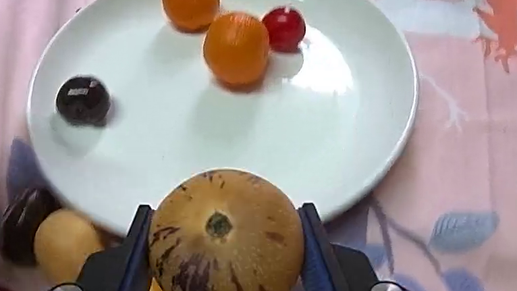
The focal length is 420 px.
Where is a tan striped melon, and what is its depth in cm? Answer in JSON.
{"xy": [227, 254], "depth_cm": 9.2}
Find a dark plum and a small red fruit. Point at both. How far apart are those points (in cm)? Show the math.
Dark plum: pixel (80, 100), depth ≈ 25.0 cm
Small red fruit: pixel (283, 29), depth ≈ 28.5 cm
Offset across the image ≈ 14.1 cm
Depth offset = 28.5 - 25.0 = 3.5 cm
Straight-line distance = √(offset across the image² + depth offset²) = √(14.1² + 3.5²) = 14.5 cm
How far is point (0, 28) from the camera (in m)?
0.370
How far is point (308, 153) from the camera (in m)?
0.240
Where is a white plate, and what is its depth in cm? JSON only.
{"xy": [336, 142], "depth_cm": 24.1}
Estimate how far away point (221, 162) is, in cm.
24.1
